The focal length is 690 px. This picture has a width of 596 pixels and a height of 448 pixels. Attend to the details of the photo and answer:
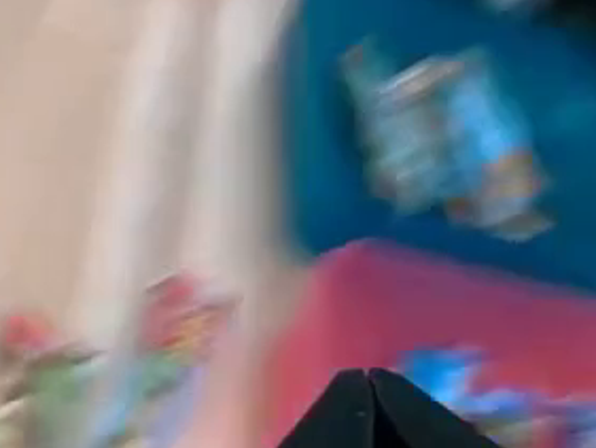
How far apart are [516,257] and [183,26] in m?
0.240

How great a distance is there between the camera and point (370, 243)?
0.321m

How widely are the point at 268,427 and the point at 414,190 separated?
0.162 m

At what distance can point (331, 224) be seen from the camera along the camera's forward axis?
13.22 inches

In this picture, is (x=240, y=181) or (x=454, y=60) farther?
(x=454, y=60)

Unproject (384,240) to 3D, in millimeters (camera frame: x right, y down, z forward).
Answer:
(40, 8, 319)

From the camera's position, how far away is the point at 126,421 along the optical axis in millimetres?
256

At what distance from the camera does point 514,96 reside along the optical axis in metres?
0.492

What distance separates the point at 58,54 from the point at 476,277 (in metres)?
0.244

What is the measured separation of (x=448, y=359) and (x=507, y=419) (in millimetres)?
44

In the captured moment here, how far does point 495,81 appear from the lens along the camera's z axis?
48.1cm

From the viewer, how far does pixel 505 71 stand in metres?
0.478

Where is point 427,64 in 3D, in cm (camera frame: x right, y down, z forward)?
(8.3, -10.1, 45.6)

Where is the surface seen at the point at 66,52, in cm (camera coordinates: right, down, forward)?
(-12.3, -9.1, 37.8)

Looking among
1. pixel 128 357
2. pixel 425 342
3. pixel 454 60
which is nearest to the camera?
pixel 128 357

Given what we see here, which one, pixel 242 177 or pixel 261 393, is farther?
pixel 242 177

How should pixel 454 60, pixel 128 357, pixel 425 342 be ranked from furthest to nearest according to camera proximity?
pixel 454 60, pixel 425 342, pixel 128 357

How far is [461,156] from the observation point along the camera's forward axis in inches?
16.43

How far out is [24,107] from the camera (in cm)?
34.6

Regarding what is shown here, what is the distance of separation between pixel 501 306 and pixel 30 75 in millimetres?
264

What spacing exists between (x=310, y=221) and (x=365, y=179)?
0.248 feet

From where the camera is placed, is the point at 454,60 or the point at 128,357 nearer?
the point at 128,357

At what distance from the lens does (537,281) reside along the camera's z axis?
0.346m
